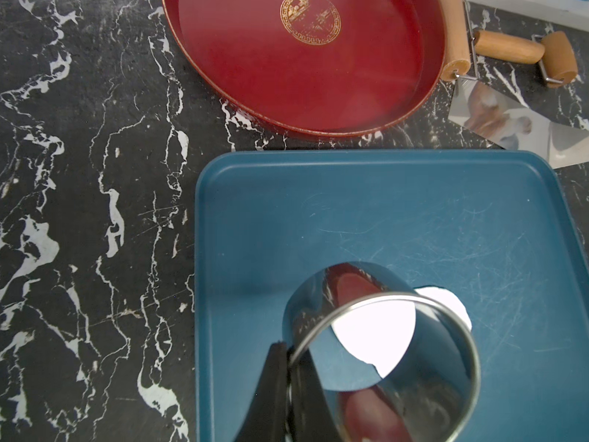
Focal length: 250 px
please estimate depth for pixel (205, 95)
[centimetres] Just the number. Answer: 23.3
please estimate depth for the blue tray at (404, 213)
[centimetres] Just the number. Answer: 23.9
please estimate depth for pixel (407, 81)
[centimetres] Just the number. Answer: 27.9
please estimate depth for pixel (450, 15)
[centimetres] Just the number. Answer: 28.4
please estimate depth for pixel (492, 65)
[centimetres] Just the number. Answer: 31.4
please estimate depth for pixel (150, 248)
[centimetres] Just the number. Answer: 19.7
